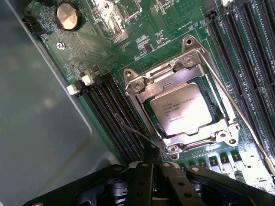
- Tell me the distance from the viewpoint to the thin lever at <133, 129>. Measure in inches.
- The camera is 6.7 inches from the thin lever at <133, 129>.
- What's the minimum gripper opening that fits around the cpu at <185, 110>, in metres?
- Close to 0.043 metres.
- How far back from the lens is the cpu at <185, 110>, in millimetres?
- Looks like 141 millimetres.
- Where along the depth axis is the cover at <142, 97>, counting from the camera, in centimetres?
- It's 14.7 centimetres away.
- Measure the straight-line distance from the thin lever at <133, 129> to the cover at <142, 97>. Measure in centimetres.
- About 3.9 centimetres apart.
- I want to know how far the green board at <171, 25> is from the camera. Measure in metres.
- About 0.126 metres from the camera.
